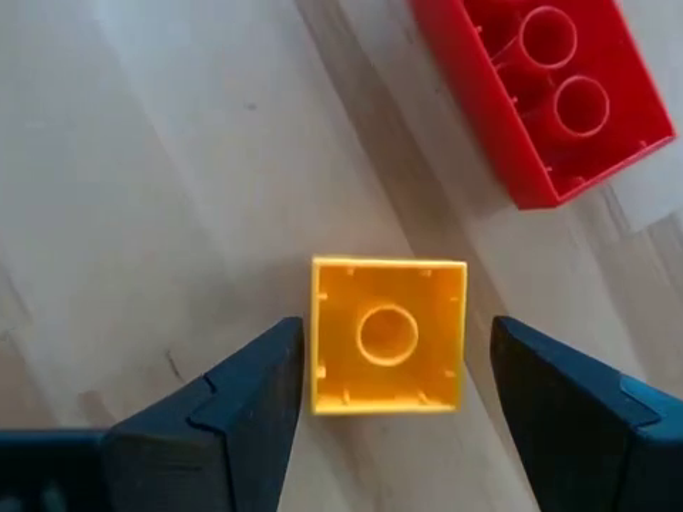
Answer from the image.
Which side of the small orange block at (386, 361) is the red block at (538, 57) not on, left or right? left
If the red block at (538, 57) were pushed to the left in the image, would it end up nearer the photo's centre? yes
